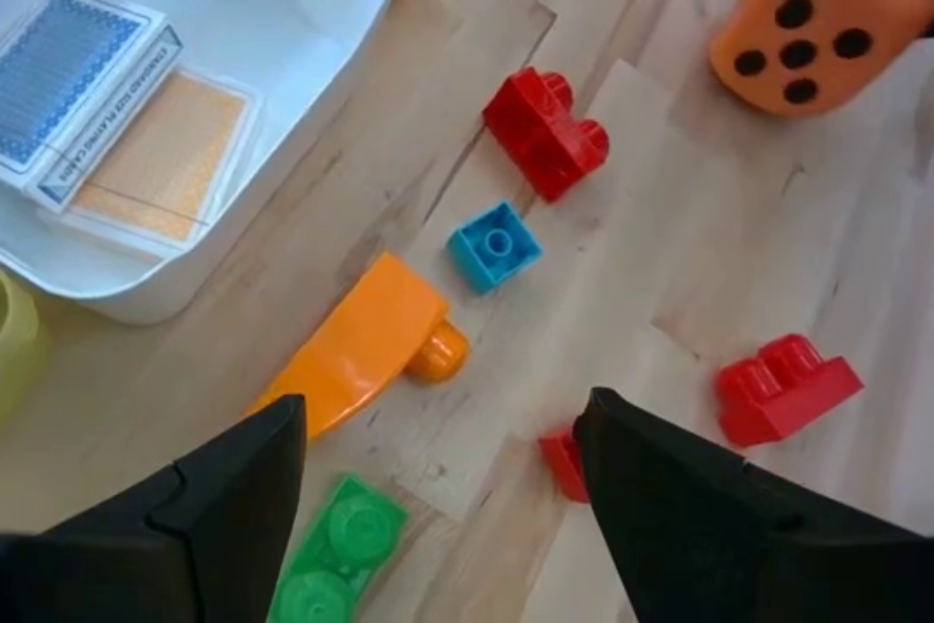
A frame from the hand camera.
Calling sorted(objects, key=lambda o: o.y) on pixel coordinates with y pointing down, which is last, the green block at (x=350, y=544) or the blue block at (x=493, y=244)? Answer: The green block
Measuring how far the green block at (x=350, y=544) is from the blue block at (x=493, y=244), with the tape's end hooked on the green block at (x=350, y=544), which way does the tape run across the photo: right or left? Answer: Right
